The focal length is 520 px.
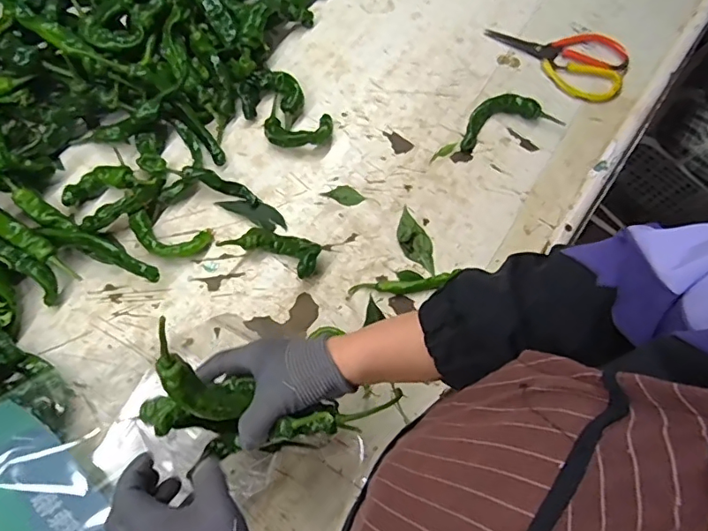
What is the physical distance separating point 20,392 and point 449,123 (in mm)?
539

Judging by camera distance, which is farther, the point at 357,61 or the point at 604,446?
the point at 357,61

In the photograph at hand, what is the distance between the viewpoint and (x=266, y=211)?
58.5 cm

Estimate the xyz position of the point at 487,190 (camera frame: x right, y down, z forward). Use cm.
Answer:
(15.4, -8.6, 60.8)

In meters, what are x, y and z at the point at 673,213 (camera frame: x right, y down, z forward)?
(0.904, -0.147, 1.505)

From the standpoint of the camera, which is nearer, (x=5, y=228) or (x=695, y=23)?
(x=5, y=228)

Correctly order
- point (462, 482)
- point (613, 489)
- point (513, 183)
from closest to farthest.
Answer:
point (613, 489) → point (462, 482) → point (513, 183)

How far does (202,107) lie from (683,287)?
504 mm

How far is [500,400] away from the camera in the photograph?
273mm

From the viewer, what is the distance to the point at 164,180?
0.57 m

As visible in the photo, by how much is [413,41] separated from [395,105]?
3.85 inches

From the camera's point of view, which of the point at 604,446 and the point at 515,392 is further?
the point at 515,392

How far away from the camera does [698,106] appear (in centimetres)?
90.3

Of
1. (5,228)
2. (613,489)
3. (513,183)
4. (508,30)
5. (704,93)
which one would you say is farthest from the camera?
(704,93)

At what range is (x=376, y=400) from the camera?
0.53m

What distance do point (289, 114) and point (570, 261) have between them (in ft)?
1.21

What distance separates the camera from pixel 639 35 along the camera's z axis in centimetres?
68.7

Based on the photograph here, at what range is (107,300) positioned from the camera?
0.55m

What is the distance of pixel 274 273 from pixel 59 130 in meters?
0.29

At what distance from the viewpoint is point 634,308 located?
1.012ft

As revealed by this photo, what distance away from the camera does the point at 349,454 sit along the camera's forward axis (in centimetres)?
51.8

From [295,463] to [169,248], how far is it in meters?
0.25

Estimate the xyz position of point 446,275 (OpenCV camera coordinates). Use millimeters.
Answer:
(99, 11, 564)
